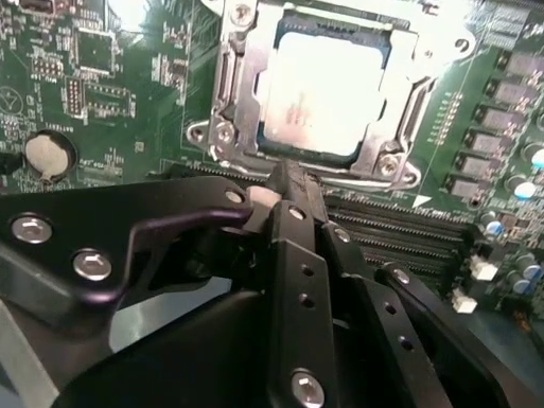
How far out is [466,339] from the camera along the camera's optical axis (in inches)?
4.05

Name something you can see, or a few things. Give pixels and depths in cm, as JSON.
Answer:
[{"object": "cpu", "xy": [320, 92], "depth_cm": 16.3}, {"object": "green motherboard", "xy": [107, 73], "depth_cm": 17.4}]

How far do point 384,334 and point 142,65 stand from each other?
0.142 metres

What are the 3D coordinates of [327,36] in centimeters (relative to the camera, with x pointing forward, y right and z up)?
(15.4, 2.0, 6.1)

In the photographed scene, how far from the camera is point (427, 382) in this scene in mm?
76

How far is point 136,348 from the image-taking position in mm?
65

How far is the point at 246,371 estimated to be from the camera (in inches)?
2.73

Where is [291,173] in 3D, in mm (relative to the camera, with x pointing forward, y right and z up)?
(149, 7, 11)

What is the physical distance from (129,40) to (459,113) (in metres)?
0.136

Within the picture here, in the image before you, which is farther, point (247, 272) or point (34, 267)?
point (247, 272)

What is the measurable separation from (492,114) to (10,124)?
0.207m

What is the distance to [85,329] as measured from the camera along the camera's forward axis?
6.8 centimetres

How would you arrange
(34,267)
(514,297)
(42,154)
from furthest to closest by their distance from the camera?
1. (514,297)
2. (42,154)
3. (34,267)

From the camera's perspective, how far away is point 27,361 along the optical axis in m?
0.064

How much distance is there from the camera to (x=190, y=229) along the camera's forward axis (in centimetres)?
9.8

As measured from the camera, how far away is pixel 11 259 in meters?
0.064

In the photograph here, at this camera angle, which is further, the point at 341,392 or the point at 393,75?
the point at 393,75
